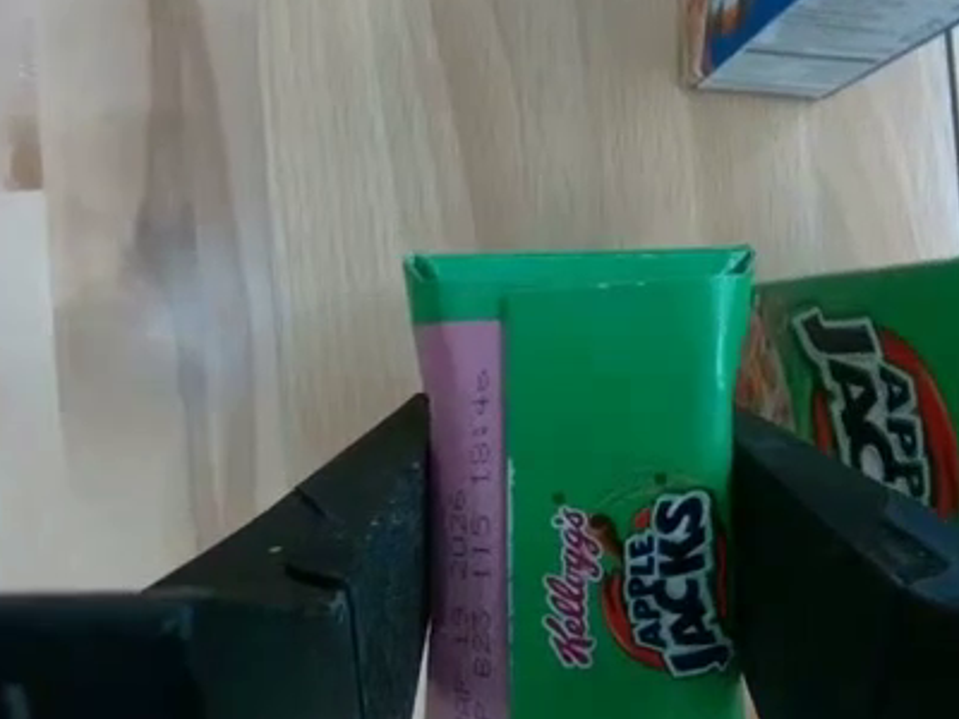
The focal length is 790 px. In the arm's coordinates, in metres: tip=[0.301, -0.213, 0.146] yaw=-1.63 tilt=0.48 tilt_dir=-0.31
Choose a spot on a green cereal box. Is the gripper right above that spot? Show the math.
Green cereal box: pixel (576, 343)
Going straight down, the gripper lands at: (583, 440)
Gap right in the image: about -0.007 m
Gap up in the image: about 0.012 m
Image right, in the arm's axes = (cos(yaw), sin(yaw)) = (cos(-1.63), sin(-1.63)) = (-0.059, -0.998)
Image up, in the arm's axes = (-sin(yaw), cos(yaw)) = (0.998, -0.059)
Move = gap right * image right + gap up * image up = -0.007 * (-0.059, -0.998) + 0.012 * (0.998, -0.059) = (0.012, 0.006) m
Goal = tip + move = (0.301, -0.213) + (0.012, 0.006) = (0.313, -0.207) m
Distance to move = sqrt(0.012^2 + 0.006^2) = 0.013 m
Lined up (within 0.02 m)? 0.013 < 0.02, so yes
